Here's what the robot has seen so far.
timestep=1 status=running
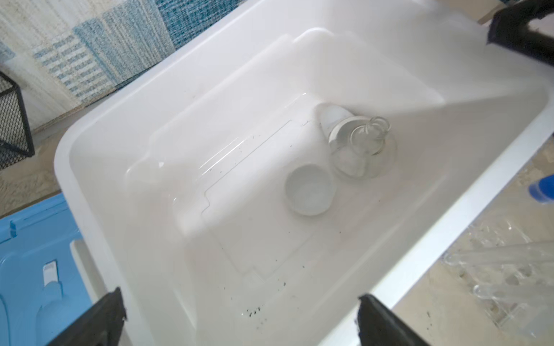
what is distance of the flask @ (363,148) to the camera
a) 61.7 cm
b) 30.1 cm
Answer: b
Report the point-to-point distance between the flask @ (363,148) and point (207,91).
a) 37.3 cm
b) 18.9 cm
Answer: b
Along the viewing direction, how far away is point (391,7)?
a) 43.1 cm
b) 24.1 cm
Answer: b
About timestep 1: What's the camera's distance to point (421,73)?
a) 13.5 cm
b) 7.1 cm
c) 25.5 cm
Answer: c
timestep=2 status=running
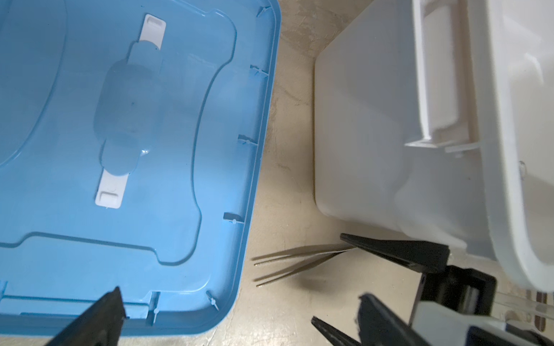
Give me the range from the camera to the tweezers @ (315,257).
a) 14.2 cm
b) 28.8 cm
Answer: b
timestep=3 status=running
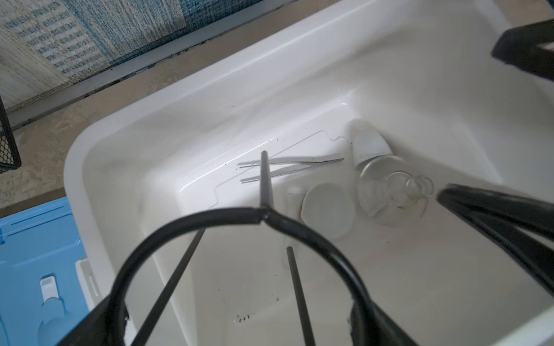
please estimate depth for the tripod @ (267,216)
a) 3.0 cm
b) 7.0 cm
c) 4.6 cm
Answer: b
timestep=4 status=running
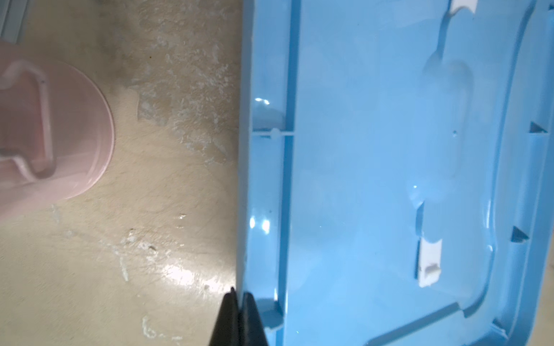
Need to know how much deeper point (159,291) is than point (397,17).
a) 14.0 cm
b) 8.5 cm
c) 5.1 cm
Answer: c
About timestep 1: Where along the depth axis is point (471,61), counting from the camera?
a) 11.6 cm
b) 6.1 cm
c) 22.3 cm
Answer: c
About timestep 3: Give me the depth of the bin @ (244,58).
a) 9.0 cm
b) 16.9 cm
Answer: b
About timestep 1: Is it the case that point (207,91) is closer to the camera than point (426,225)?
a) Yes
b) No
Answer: b
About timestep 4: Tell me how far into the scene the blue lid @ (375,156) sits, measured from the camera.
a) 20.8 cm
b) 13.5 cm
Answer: b
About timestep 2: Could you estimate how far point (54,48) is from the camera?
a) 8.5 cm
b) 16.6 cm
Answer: b
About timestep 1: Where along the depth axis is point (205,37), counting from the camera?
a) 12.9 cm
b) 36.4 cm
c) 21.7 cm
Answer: c
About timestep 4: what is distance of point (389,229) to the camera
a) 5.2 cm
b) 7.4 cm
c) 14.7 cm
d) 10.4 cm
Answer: c
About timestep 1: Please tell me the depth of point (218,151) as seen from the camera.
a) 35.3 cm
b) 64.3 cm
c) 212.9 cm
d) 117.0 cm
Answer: a
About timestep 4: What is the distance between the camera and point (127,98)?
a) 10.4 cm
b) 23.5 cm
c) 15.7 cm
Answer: c
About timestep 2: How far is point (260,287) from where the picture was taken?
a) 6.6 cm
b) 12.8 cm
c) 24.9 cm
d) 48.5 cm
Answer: c
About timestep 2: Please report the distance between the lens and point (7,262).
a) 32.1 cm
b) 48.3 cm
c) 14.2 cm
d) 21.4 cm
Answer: c
